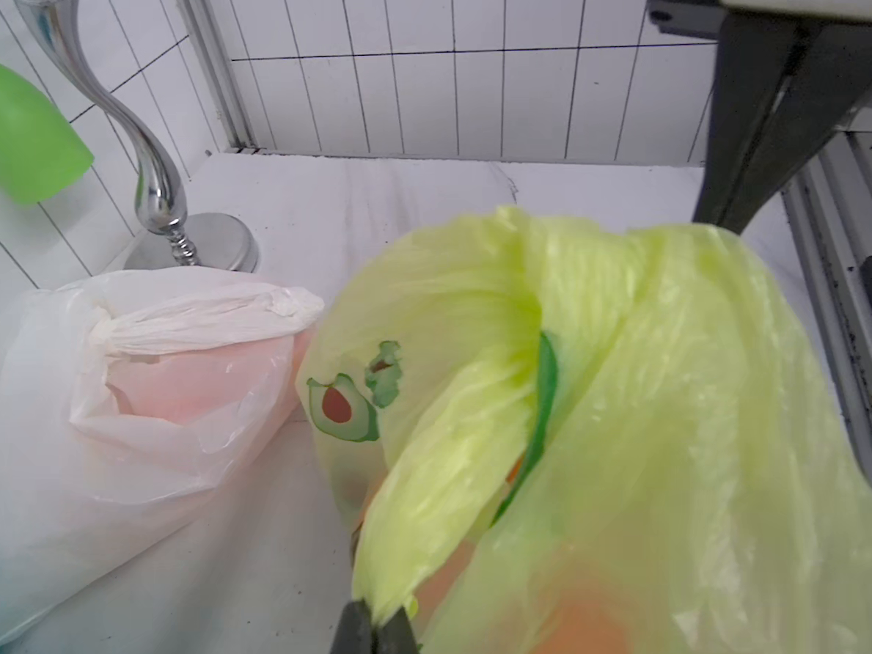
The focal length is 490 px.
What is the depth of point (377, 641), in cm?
8.2
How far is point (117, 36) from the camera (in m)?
0.56
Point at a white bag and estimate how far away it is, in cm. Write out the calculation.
Pixel: (108, 432)
Edges: (33, 291), (187, 521)
Apparent span = √((187 - 33)² + (521 - 291)²) = 277 px
Physical span ≈ 17.5 cm
Distance = focal length × physical span / apparent span = 490 × 17.5 / 277 = 31.0 cm
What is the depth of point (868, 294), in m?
0.38
